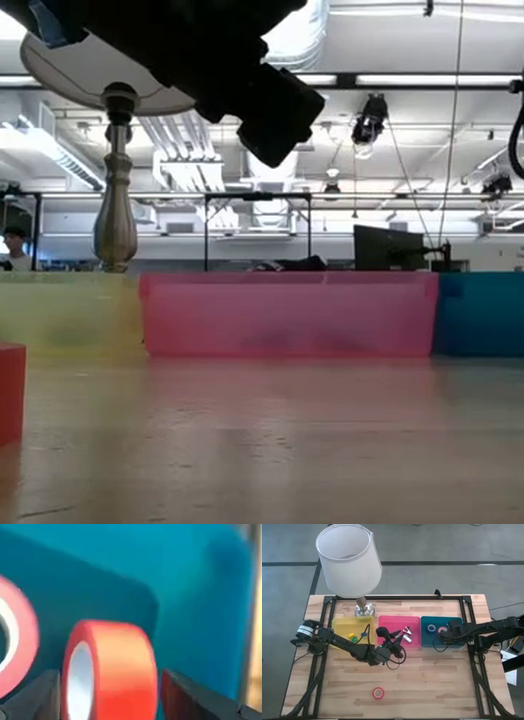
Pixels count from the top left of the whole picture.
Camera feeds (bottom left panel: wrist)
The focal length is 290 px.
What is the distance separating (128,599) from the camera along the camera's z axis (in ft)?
0.593

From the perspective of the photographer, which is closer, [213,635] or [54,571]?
[213,635]

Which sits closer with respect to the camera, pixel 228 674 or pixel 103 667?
pixel 103 667

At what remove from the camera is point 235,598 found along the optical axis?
0.453 ft

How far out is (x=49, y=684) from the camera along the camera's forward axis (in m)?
0.089

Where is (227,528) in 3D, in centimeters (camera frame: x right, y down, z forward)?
(4.1, -4.0, 13.4)

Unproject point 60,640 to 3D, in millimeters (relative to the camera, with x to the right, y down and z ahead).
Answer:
(-39, 10, 160)

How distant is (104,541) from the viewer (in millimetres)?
161

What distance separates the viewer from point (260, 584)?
21.7cm

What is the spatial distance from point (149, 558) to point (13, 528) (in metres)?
0.078

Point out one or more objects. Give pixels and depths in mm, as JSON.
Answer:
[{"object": "upright red tape", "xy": [109, 686], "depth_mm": 103}]

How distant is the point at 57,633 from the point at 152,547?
0.069 metres

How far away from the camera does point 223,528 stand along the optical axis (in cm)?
13.5

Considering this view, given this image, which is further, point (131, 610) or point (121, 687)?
point (131, 610)

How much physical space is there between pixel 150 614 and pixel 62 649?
0.059 metres

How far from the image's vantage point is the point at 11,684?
0.395 ft

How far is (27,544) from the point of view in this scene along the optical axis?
16.4 cm

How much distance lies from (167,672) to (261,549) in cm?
14.8
